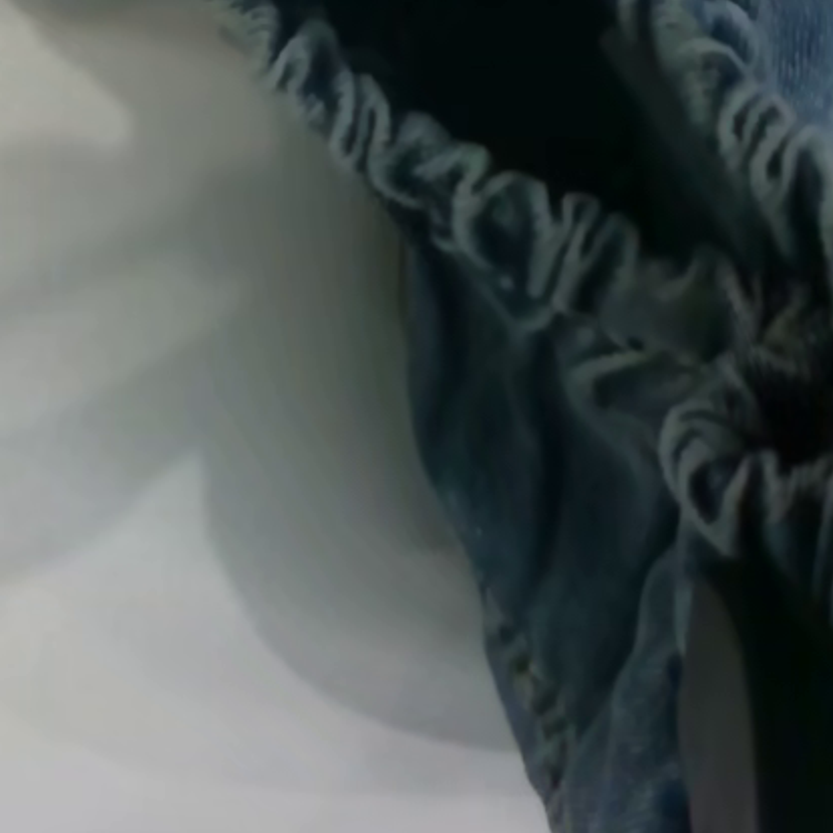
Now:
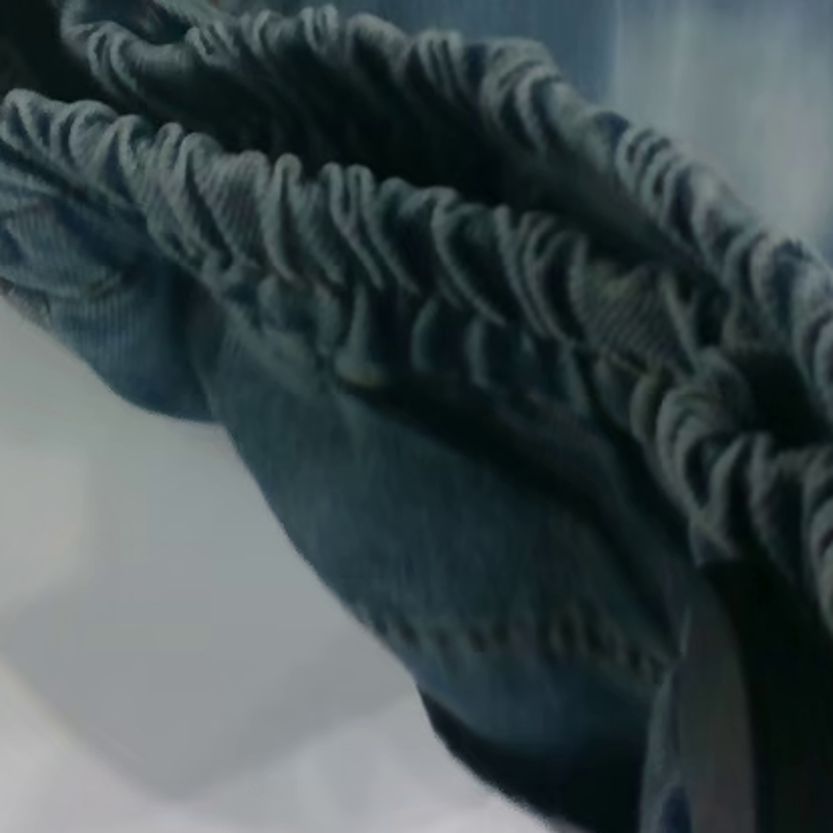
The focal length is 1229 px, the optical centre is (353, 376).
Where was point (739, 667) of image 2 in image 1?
on the gripper
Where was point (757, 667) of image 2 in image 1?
on the gripper
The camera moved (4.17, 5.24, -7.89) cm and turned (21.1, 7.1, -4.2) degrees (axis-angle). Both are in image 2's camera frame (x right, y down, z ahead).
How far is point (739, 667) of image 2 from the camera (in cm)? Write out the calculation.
In image 1: it moves with the camera, so can't triangulate
Estimated depth ≈ 10.1 cm
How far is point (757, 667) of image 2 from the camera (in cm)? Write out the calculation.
In image 1: it moves with the camera, so can't triangulate
Estimated depth ≈ 10.1 cm
